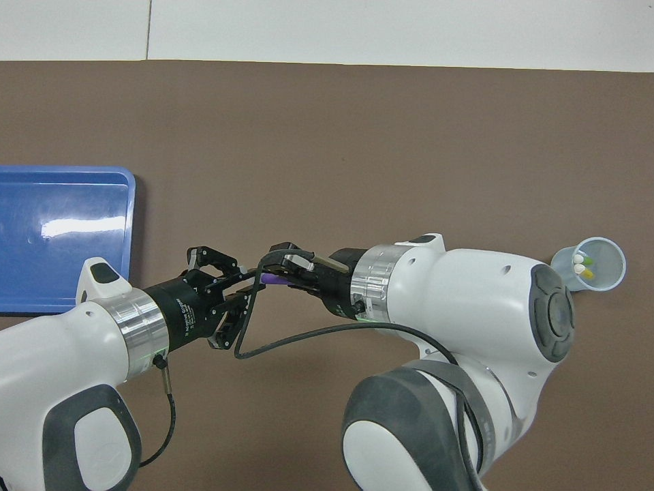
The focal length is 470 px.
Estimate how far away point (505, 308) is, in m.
0.336
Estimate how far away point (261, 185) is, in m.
0.897
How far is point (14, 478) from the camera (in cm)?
37.5
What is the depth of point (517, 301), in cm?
33.2
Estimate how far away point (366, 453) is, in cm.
32.5
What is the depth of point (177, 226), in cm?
88.5
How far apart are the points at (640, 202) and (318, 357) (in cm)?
68.2
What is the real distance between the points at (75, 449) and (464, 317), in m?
0.333
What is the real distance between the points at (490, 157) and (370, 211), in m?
0.258
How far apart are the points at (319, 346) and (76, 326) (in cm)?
49.0
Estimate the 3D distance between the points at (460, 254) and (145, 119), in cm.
75.5
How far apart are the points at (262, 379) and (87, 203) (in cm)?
47.0
